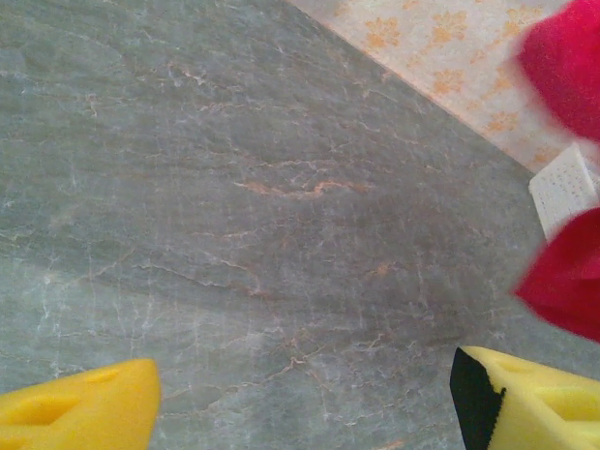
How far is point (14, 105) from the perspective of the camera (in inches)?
10.89

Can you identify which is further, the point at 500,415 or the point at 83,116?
the point at 83,116

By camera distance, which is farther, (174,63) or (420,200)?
(420,200)

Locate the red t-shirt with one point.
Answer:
(575, 274)

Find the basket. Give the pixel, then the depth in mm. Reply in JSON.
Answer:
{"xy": [565, 187], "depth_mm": 633}

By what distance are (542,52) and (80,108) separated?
13.40 inches

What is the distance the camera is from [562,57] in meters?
0.241

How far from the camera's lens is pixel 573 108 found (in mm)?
250

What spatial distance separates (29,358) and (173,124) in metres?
0.214

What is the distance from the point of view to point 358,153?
1.557 feet

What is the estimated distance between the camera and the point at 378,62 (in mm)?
585

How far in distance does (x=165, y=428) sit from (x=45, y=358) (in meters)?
0.088

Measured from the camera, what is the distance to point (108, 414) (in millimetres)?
72

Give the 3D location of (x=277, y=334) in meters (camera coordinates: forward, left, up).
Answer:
(0.322, 0.019, -0.092)

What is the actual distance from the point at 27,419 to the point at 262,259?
0.271 m

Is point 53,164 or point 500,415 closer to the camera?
point 500,415

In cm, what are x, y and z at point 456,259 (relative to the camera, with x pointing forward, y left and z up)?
(50.3, -20.7, -4.6)

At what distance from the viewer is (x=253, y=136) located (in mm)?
391

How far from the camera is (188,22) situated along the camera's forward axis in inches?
15.84
